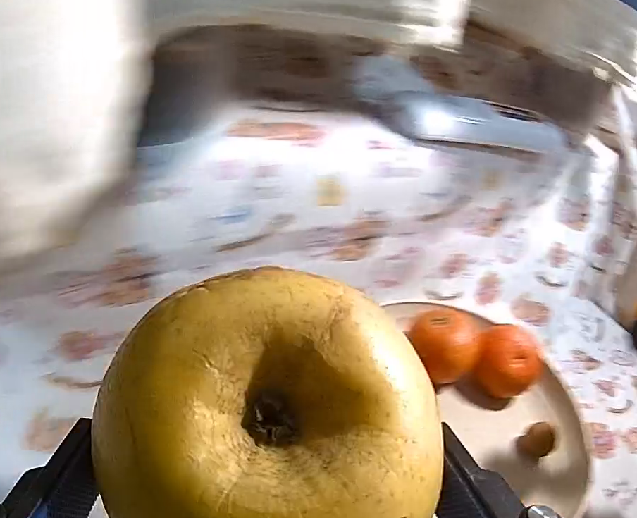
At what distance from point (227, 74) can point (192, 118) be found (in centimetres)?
3.2

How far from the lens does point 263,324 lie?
82 mm

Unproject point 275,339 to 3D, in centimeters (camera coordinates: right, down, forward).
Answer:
(-0.8, 1.5, 8.1)

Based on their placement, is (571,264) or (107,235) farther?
(571,264)

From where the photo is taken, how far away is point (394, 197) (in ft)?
0.815

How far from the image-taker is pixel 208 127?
0.192 meters

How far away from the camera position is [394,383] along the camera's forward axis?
8.0 centimetres

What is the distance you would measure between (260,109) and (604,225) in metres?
0.418

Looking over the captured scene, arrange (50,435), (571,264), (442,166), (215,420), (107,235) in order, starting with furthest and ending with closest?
(571,264)
(442,166)
(50,435)
(107,235)
(215,420)

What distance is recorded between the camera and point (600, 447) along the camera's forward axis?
0.817 ft

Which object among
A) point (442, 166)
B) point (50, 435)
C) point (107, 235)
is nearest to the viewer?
point (107, 235)

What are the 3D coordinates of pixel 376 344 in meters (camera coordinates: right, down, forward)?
(0.012, 0.017, 0.083)

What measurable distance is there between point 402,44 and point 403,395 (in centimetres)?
11.0

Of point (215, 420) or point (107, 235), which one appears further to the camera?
point (107, 235)

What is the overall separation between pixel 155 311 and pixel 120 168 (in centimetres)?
10.6

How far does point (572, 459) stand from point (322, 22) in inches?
10.83

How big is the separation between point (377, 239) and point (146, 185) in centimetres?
14.6

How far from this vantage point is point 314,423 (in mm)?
77

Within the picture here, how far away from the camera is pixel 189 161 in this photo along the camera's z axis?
180mm

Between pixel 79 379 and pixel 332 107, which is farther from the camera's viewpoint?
pixel 332 107

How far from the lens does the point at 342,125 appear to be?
22.2 centimetres

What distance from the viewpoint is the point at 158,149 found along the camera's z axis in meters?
0.175

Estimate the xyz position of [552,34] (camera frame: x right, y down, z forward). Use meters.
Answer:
(0.141, -0.133, 0.203)
